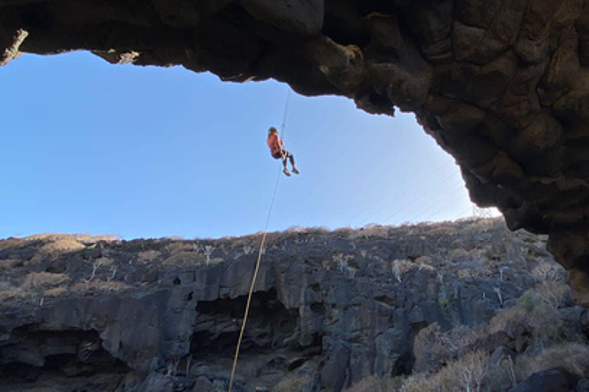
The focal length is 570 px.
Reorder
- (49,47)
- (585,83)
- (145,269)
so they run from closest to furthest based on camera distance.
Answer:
(49,47) → (585,83) → (145,269)

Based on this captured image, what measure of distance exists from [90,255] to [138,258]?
227 cm

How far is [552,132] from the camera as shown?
852 centimetres

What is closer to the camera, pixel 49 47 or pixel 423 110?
pixel 49 47

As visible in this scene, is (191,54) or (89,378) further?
(89,378)

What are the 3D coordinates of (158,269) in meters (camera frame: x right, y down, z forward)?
(-5.85, 3.16, 26.79)

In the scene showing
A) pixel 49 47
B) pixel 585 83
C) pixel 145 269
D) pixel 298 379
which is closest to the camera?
pixel 49 47

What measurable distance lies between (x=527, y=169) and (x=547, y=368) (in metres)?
3.66

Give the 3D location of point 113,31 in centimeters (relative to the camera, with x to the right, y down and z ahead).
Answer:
(-202, -190, 666)

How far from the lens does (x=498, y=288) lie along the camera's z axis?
22.0 m

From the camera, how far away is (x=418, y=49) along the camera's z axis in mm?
7544

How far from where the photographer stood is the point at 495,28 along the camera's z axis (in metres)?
7.38

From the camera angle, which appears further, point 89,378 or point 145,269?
point 145,269

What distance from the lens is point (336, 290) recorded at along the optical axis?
75.8 feet

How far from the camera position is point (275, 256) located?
84.1ft

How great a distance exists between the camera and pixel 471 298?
70.8ft

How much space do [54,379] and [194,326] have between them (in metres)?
5.15

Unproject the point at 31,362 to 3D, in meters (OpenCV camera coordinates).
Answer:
(-9.25, 5.85, 22.73)

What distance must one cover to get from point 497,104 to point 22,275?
2526cm

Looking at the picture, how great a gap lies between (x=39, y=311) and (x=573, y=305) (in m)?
18.5

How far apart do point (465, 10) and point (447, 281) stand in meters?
17.5

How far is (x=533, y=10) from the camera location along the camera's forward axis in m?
7.43

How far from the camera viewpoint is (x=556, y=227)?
34.3ft
